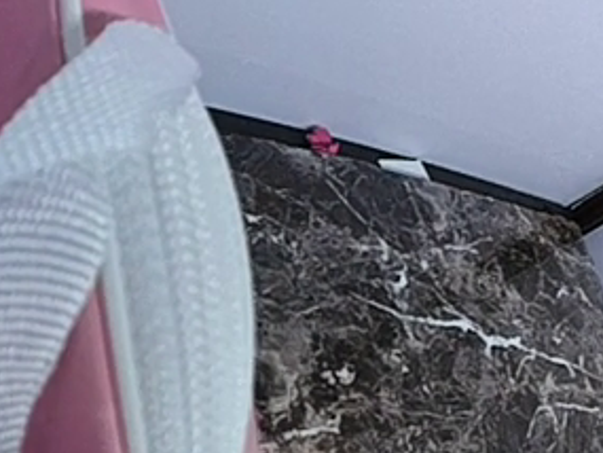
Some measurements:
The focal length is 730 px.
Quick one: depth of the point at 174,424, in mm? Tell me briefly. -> It's roughly 64mm from the lens.
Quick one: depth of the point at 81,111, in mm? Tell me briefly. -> It's roughly 66mm from the lens.
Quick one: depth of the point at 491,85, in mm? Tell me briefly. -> It's roughly 583mm from the lens.
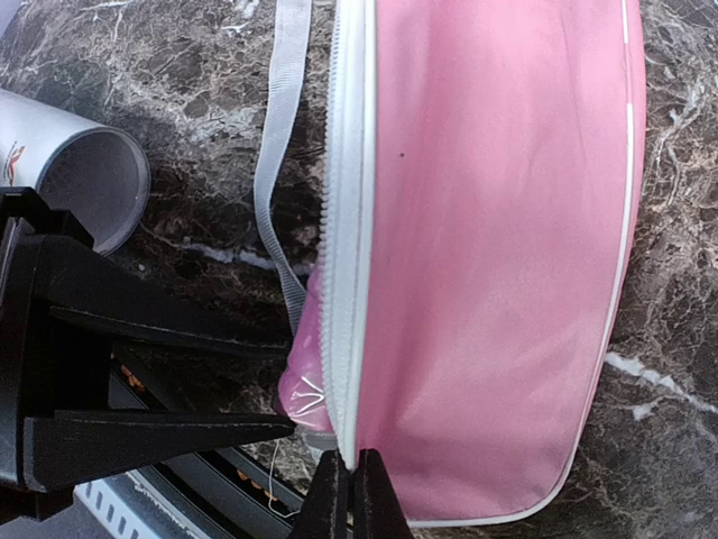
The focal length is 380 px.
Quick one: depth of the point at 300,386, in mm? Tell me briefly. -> It's roughly 109mm from the lens.
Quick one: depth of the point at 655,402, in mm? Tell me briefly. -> It's roughly 110mm from the lens.
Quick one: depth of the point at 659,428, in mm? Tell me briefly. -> It's roughly 108mm from the lens.
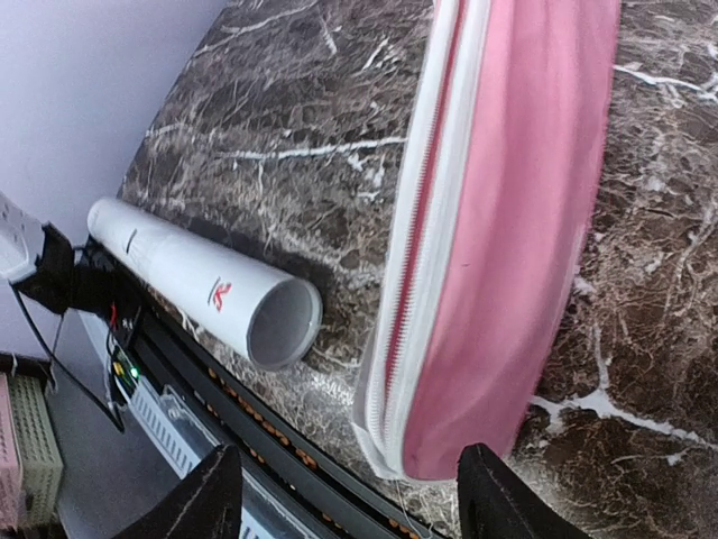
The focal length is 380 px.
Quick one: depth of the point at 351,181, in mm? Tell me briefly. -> It's roughly 296mm from the lens.
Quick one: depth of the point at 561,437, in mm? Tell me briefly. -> It's roughly 174mm from the lens.
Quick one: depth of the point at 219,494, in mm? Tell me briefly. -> It's roughly 79mm from the lens.
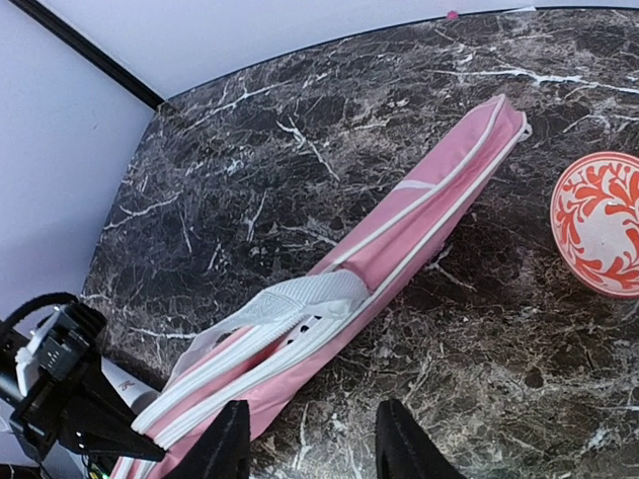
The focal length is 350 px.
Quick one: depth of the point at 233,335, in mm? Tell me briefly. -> It's roughly 148mm from the lens.
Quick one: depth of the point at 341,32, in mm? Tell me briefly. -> It's roughly 529mm from the lens.
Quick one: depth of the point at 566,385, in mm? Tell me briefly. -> It's roughly 208mm from the lens.
